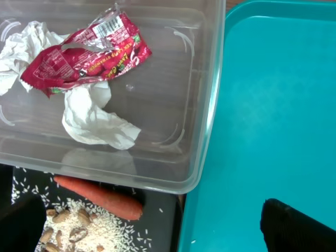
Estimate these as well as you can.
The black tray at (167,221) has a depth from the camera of 12 inches.
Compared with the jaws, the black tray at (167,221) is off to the right.
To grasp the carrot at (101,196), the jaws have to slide left.
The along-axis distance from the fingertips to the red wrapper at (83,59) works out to 8 inches.
